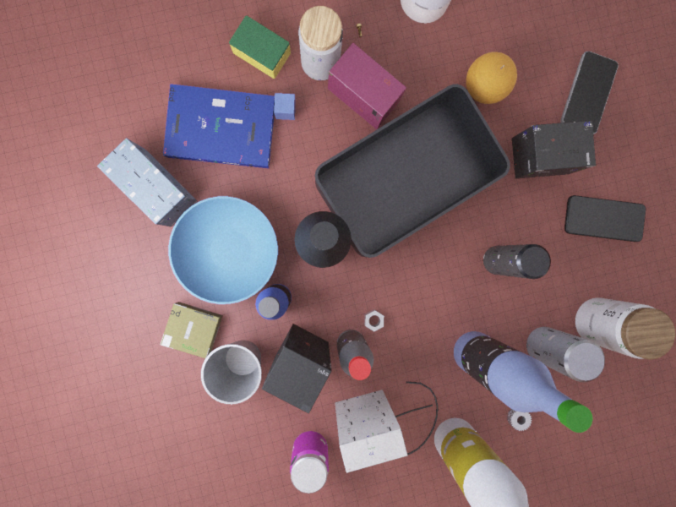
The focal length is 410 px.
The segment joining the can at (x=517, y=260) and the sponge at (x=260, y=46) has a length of fifty-four centimetres.
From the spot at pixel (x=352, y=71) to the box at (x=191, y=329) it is fifty-one centimetres.
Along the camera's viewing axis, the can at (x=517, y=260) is sixty-one centimetres out.
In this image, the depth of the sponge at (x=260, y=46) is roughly sixty-nine centimetres.
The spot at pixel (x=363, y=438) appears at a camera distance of fifty-seven centimetres.
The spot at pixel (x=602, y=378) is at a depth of seventy-six centimetres.
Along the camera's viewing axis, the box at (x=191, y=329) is sixty-nine centimetres out.
